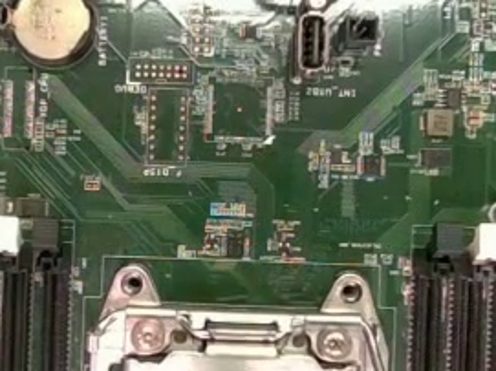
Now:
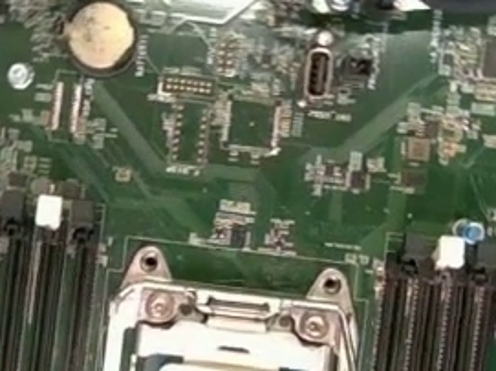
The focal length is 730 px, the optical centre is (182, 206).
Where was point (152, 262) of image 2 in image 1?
[136, 283]
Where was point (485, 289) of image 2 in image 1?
out of view
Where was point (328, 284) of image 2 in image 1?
[346, 291]
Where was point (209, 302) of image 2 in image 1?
[207, 326]
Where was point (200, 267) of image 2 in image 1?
[193, 285]
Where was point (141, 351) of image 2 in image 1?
out of view
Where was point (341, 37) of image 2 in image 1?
out of view
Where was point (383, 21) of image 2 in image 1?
out of view
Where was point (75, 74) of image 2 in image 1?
[27, 69]
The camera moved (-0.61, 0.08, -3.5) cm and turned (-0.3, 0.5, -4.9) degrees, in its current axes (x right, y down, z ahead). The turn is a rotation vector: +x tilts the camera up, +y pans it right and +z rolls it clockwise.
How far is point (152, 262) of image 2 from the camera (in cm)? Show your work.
Same point in image 1: (136, 283)
Lens distortion: small
Without the rotation = (136, 283) rotated by (0.3, -0.5, 4.9) degrees = (123, 275)
Disparity in x = 123 − 152 = -29 px
Pixels from centre = 123 − 182 = -59 px
Depth = (focal length × move right − pixels from centre × move ahead) / disparity = (730 × (-0.61) − (-59) × (-3.5)) / (-29) = (-445.3 − 206.5) / (-29) = -651.8 / (-29) = 22.5 cm
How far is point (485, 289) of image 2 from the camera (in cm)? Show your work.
Same point in image 1: out of view, so can't triangulate
Depth by eye ≈ 21.5 cm
